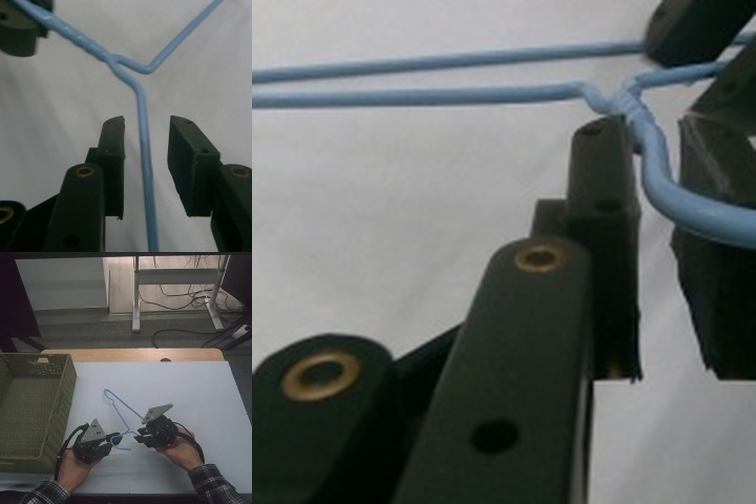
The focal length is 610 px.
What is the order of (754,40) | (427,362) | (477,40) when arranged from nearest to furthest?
1. (427,362)
2. (754,40)
3. (477,40)

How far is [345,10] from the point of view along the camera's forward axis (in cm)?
26.1

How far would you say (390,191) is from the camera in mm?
207

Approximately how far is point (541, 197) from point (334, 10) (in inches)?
5.13

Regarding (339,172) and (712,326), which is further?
(339,172)

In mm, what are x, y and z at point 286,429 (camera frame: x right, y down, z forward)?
(-19, 16, 59)

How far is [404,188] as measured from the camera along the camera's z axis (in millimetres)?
207

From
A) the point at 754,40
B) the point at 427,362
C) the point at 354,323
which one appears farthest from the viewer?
the point at 354,323

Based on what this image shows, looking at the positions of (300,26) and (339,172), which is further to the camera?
(300,26)

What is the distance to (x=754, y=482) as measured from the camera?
0.145m

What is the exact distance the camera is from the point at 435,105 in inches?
8.93

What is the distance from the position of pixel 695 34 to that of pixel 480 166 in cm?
8.4

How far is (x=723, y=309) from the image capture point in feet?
0.270

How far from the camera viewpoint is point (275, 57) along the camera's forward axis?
0.249 metres

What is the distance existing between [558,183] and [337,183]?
7.2 centimetres

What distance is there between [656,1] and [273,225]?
0.173 metres

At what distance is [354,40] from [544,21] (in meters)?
0.075

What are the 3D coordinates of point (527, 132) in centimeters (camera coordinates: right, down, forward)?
(0.9, -4.2, 21.5)

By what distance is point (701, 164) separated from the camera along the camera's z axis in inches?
3.83

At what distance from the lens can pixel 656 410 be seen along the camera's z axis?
158mm

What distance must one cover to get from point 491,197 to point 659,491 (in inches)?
4.06

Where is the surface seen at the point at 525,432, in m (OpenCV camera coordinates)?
(0.002, 0.015, 0.053)

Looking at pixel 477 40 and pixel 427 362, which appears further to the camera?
pixel 477 40
